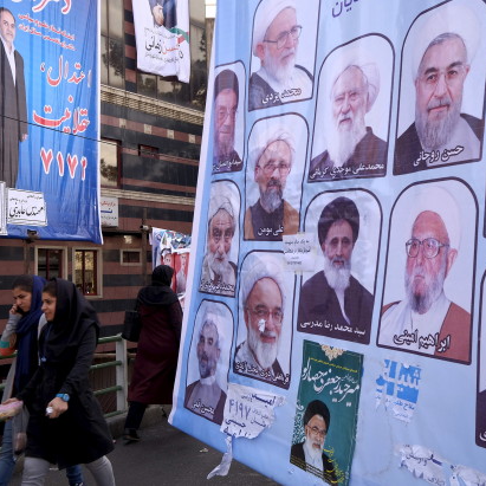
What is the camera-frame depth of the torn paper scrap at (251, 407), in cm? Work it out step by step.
Opposite edges: (223, 408), (274, 420)
Real size across the line of sight ≈ 26.5 cm
Size in the image = √((274 − 223)² + (420 − 408)²) = 52 px
Focal length ≈ 570 px
Depth = focal length × real size ÷ size in the image = 570 × 26.5 ÷ 52 = 290.5 cm
